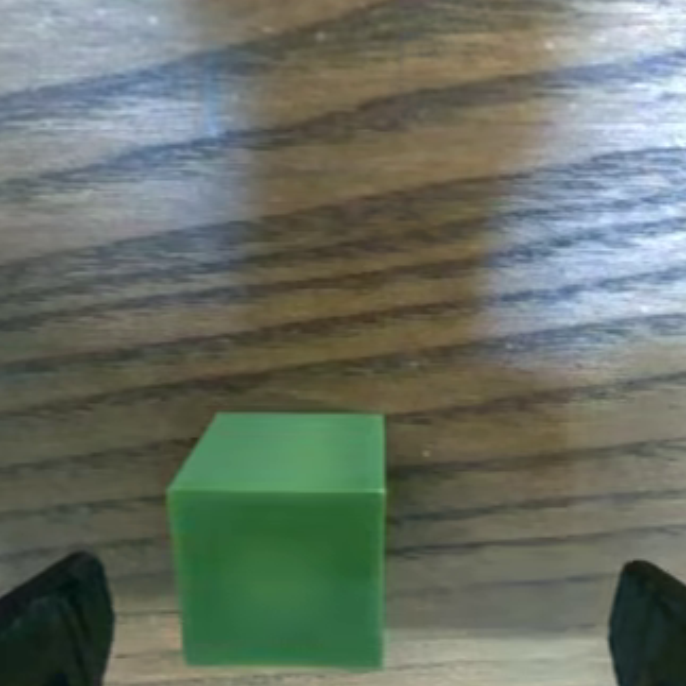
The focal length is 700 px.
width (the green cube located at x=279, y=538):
2.6 centimeters
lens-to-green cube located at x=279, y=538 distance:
8.5 centimeters
